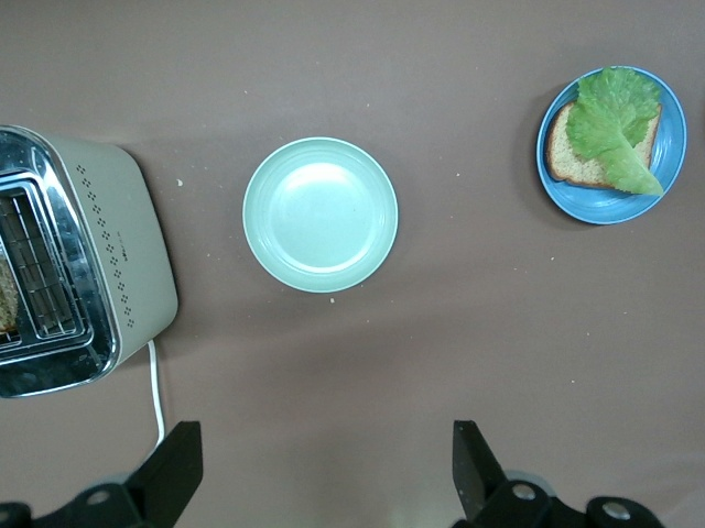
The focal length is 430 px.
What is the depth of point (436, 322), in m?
0.604
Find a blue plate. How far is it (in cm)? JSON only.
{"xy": [320, 209], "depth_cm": 56.3}
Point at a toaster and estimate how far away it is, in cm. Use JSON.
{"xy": [89, 290], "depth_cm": 39.4}
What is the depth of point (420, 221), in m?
0.577
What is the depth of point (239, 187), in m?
0.559
